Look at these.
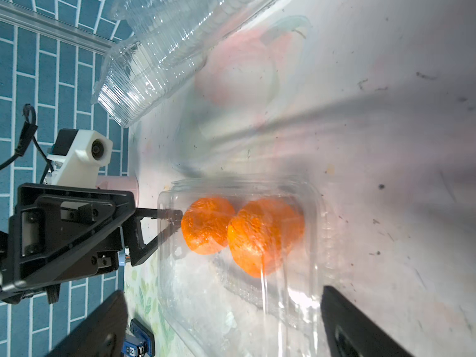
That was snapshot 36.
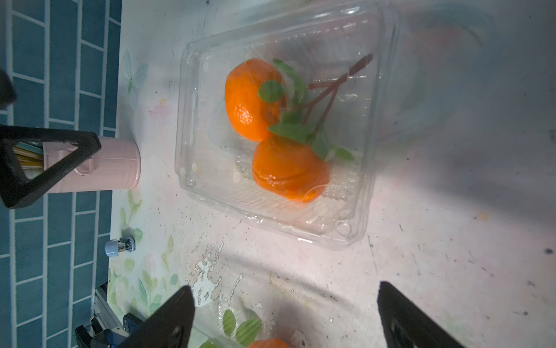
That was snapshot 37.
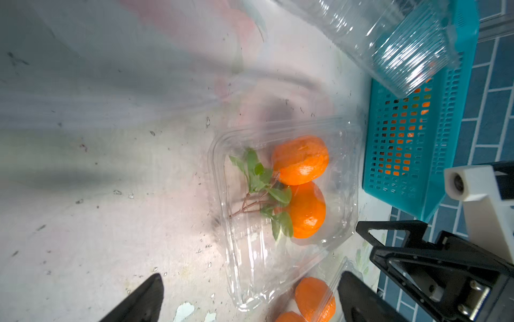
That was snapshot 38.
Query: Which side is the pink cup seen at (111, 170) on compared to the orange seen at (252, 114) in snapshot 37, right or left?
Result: Left
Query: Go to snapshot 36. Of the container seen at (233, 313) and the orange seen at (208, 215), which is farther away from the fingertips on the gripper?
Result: The container
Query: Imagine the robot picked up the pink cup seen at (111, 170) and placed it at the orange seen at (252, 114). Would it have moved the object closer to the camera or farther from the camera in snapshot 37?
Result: Closer
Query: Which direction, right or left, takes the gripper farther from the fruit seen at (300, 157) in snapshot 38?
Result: Left
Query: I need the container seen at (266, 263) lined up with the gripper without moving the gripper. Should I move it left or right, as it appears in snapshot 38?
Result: Left
